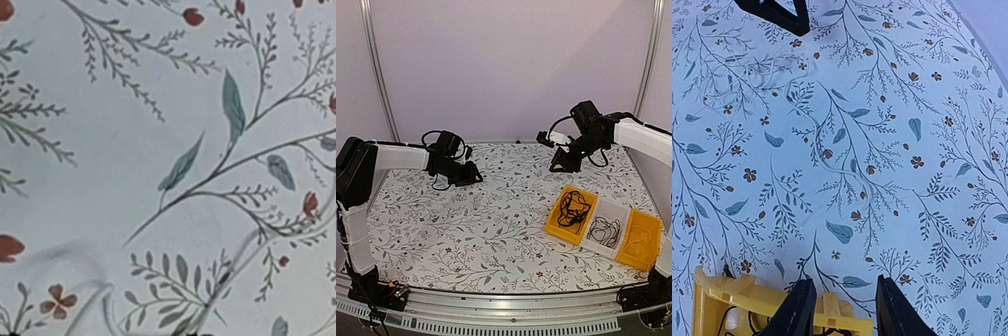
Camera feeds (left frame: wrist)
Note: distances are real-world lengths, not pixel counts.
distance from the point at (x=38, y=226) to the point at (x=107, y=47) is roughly 64 mm
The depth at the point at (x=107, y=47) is 160 mm.
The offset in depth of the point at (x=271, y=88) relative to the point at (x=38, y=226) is 60 mm.
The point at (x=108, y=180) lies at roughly 161 mm from the camera.
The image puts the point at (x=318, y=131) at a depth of 227 mm.
